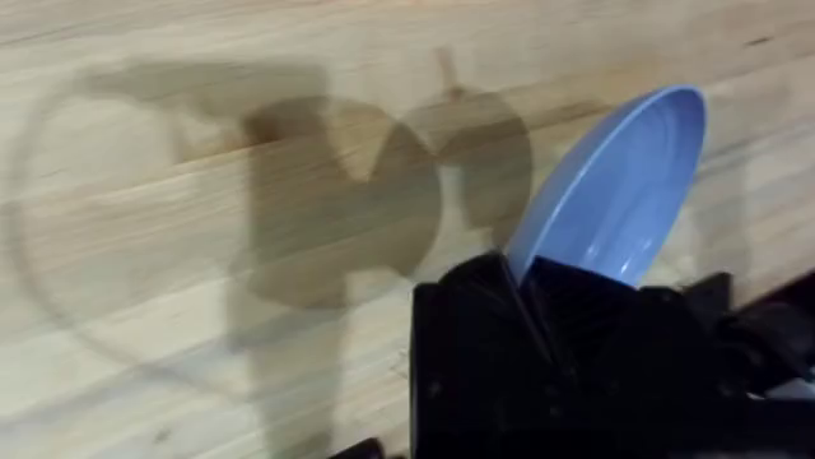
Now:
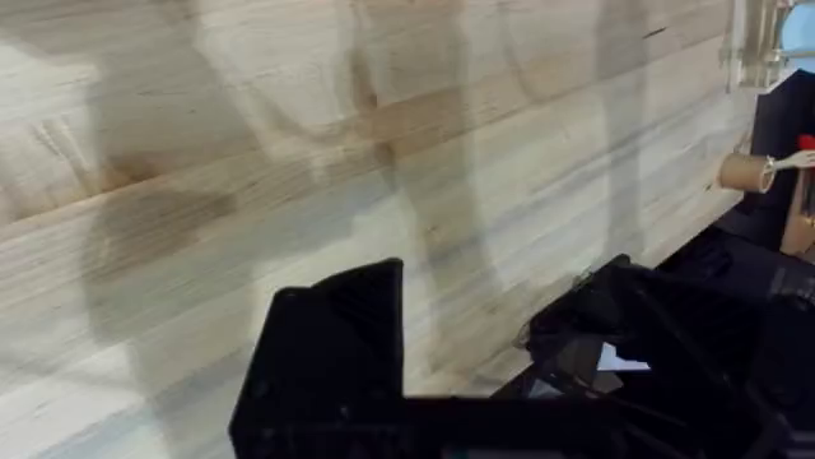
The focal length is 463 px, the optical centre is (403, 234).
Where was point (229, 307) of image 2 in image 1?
[325, 257]
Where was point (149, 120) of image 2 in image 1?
[279, 95]
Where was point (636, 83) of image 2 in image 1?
[736, 91]
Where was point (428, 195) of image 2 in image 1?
[506, 182]
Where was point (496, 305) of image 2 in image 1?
hidden
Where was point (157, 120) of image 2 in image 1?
[284, 95]
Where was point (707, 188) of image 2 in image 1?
out of view
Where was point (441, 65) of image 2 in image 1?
[522, 64]
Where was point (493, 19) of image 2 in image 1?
[575, 24]
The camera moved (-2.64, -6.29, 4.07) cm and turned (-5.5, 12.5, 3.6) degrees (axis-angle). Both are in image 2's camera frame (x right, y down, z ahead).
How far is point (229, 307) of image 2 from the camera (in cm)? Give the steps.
In image 1: (325, 257)
Lens distortion: small
Corrected for the turn = (325, 257) rotated by (5.5, -12.5, -3.6) degrees = (216, 221)
Disparity in y = 221 - 307 = -86 px
Pixels from centre = 221 - 234 = -13 px
Depth = (focal length * move down - pixels from centre * move ahead) / disparity = (463 * (-6.29) - (-13) * 4.07) / (-86) = (-2912.27 - (-52.91)) / (-86) = -2859.36 / (-86) = 33.2 cm
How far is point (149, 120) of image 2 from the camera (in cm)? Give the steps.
In image 1: (279, 95)
Lens distortion: small
Corrected for the turn = (279, 95) rotated by (5.5, -12.5, -3.6) degrees = (144, 42)
Disparity in y = 42 - 120 = -78 px
Pixels from centre = 42 - 234 = -192 px
Depth = (focal length * move down - pixels from centre * move ahead) / disparity = (463 * (-6.29) - (-192) * 4.07) / (-78) = (-2912.27 - (-781.44)) / (-78) = -2130.83 / (-78) = 27.3 cm
